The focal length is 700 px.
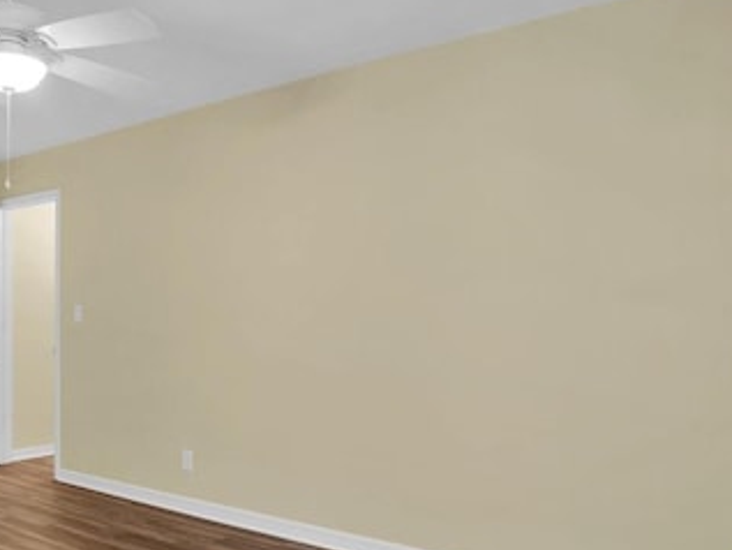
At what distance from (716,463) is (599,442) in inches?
15.8

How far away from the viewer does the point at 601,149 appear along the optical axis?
10.3 ft

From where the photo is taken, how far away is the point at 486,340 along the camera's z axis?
328 cm

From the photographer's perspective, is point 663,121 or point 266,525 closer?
point 663,121

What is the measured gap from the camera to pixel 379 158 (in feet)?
11.9

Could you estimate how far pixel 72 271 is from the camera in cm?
476

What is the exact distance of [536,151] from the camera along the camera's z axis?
10.7 feet

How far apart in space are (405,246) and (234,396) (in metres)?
1.34

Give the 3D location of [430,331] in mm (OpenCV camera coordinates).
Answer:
(287, 276, 3417)

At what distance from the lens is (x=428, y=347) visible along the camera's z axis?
3.42m

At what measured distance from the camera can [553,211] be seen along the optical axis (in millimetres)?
3198

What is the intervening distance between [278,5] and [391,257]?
4.13 ft

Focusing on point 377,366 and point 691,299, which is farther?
point 377,366

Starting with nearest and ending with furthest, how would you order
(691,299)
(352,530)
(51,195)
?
1. (691,299)
2. (352,530)
3. (51,195)

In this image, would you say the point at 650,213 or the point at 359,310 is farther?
the point at 359,310

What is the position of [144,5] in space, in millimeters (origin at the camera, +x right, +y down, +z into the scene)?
(-909, -1086, 2871)

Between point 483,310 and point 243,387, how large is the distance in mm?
1468

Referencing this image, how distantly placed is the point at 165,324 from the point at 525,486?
2.35m

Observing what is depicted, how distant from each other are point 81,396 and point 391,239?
256 centimetres

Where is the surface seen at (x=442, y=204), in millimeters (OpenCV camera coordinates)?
(331, -315, 3447)

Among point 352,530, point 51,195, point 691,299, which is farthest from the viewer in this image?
point 51,195

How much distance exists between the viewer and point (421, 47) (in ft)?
11.6

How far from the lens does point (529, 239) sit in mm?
3237
